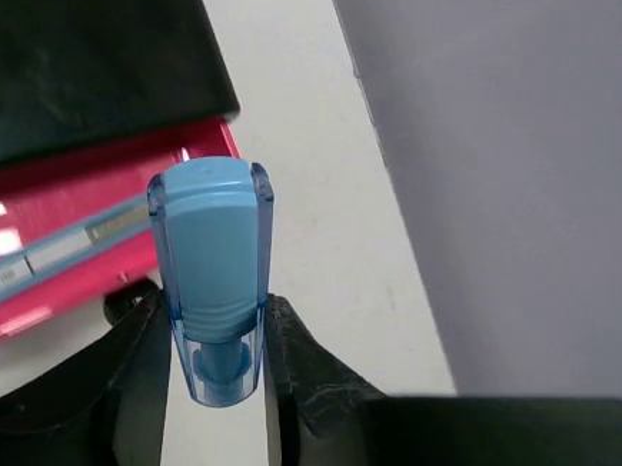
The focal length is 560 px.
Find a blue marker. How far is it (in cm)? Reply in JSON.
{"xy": [209, 203], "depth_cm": 11.5}
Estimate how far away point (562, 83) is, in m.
0.499
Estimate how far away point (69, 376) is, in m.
0.089
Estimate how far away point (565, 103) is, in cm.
50.2
